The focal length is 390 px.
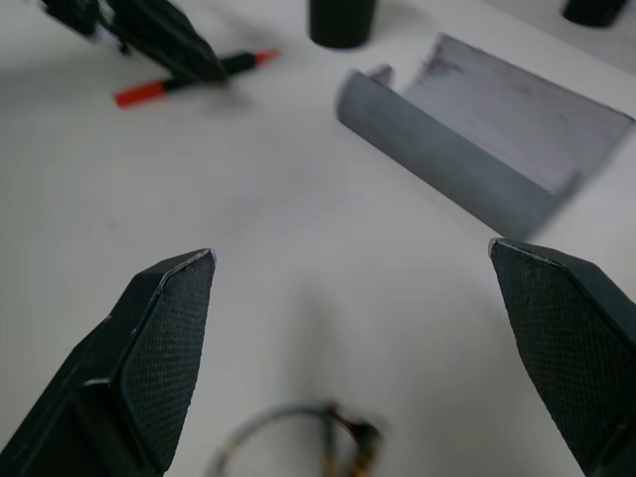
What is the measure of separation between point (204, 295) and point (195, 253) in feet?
0.03

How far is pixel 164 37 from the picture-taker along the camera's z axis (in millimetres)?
246

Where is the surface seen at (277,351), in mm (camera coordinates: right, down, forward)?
(-15, 48, 164)

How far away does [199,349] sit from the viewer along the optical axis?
0.286 ft

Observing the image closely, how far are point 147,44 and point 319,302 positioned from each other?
0.20 metres

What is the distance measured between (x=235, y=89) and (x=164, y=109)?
5.6cm

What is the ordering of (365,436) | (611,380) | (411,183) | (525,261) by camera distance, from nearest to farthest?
1. (611,380)
2. (525,261)
3. (365,436)
4. (411,183)

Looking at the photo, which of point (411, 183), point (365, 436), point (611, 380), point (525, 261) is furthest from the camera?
point (411, 183)

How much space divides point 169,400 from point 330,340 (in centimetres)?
10.6

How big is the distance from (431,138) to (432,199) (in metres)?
0.04

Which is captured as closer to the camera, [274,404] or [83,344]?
[83,344]

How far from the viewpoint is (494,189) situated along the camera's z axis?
21.6 cm

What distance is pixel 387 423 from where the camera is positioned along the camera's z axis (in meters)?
0.15

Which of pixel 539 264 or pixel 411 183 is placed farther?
pixel 411 183

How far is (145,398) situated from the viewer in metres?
0.06

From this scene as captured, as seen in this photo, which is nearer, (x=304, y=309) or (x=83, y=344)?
(x=83, y=344)

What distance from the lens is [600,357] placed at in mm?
63

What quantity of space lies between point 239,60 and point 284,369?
255 mm

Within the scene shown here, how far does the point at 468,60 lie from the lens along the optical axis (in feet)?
0.98

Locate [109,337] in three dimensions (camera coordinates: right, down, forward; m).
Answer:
(-0.032, 0.016, 0.061)

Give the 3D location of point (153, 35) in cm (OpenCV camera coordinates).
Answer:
(-10.1, -12.8, 24.6)

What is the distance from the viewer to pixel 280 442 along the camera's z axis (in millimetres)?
142

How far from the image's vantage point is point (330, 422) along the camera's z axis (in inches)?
5.81
